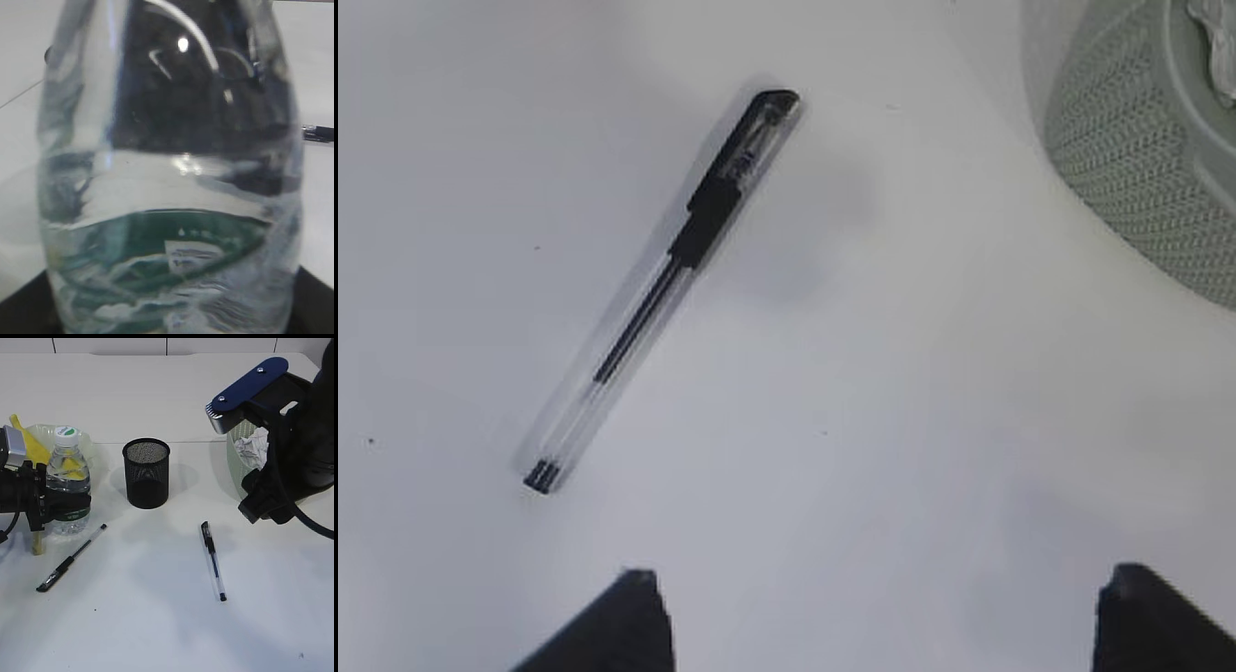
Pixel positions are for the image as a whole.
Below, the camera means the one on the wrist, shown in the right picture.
Centering the claw on the basket seen at 1217,201 means moving it 10.3 cm to the right and 1.7 cm up.
In the pointing direction, the distance still to close between the jaws and the basket seen at 1217,201 is 16.7 cm.
